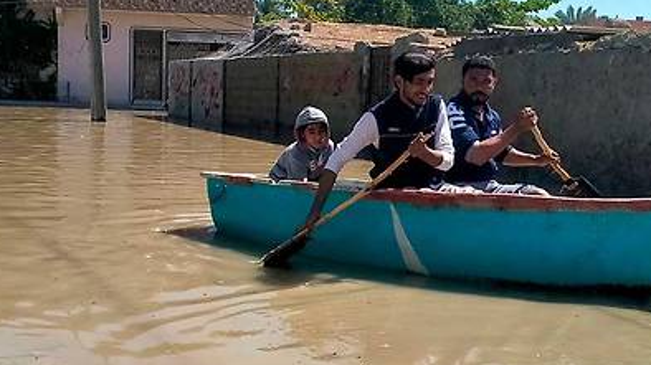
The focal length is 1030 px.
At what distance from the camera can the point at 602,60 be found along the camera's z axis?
443 inches

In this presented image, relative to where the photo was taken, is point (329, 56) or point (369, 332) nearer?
point (369, 332)

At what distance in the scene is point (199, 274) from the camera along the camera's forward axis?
675 centimetres

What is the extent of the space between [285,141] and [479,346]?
1459 cm

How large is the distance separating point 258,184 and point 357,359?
3011mm

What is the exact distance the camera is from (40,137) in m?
18.8

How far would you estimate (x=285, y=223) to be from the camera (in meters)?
7.54

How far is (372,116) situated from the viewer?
6660 millimetres

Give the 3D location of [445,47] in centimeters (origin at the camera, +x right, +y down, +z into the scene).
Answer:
(194, -220, 1666)

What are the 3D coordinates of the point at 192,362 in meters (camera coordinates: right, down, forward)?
(-0.62, 0.83, 4.74)

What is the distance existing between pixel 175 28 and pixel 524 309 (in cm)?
3144

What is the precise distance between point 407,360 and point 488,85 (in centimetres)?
266

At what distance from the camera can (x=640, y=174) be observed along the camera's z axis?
10641 mm

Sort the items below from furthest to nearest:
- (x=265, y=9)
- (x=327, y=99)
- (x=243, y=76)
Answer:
(x=265, y=9)
(x=243, y=76)
(x=327, y=99)

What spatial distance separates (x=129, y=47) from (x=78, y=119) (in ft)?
35.9

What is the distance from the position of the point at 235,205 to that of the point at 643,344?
12.3ft

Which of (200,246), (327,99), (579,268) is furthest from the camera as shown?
(327,99)

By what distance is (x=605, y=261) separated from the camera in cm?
606

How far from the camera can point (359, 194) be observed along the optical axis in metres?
6.64

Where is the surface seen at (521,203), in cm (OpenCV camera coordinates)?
(117, 13, 615)

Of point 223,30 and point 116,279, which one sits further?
point 223,30

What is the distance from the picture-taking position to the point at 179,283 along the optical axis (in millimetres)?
6474

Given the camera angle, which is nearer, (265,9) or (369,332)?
(369,332)
